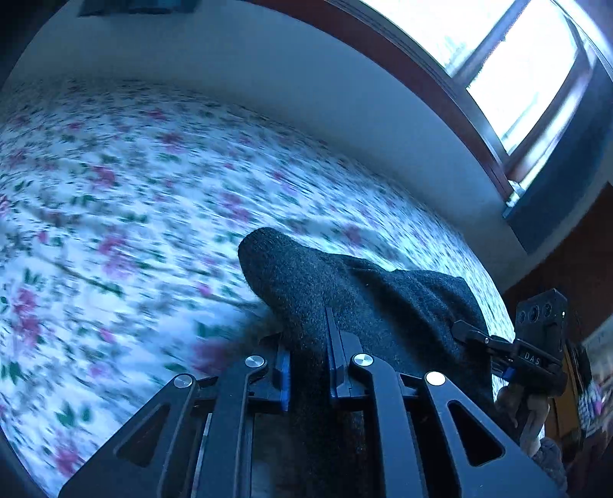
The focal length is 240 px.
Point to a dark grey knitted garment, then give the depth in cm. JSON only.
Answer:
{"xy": [306, 276], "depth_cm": 12.4}

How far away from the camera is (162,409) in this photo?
0.169ft

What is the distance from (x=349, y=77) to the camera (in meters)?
0.38

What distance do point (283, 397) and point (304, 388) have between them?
26 millimetres

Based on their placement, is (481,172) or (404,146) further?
(481,172)

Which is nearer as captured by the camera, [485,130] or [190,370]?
[190,370]

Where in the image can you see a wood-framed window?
(517, 64)

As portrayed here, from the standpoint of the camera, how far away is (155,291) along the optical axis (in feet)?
0.43

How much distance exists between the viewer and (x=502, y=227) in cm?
85.5

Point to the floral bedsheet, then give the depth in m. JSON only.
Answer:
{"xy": [114, 199], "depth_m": 0.146}

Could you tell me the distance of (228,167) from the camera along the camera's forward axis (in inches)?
9.69

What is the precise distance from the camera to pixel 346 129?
1.560 ft

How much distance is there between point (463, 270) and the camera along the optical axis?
1.586ft

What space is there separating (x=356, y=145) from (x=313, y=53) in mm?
244

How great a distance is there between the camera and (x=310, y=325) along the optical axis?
3.98 inches

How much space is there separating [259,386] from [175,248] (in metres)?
0.13

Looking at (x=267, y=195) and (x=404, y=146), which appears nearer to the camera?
(x=267, y=195)

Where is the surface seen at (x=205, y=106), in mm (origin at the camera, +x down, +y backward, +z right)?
(-252, -311, -172)

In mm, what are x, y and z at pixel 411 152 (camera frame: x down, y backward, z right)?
(-275, -539, 276)

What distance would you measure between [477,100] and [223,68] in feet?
2.46
